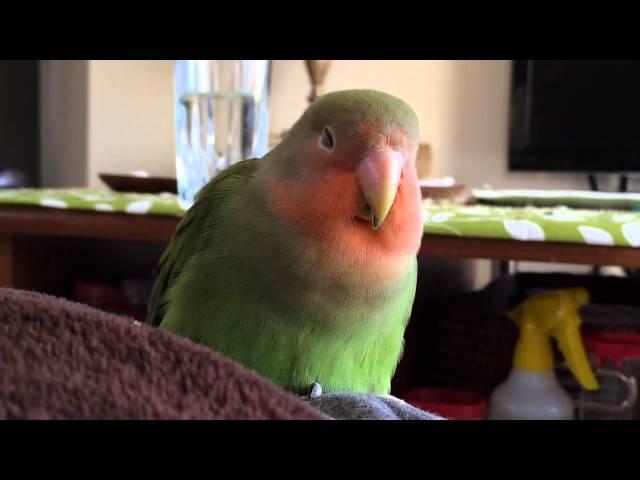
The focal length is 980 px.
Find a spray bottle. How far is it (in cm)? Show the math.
Location: (538, 359)
Edges: (525, 419), (566, 289)
Apparent span = √((566 - 525)² + (419 - 289)²) = 136 px
Real span ≈ 14.0 cm
Distance from the camera = focal length · real span / apparent span = 980 · 14.0 / 136 = 100.9 cm
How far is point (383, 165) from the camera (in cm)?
69.3
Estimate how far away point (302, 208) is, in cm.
71.0
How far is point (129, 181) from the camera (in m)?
1.156
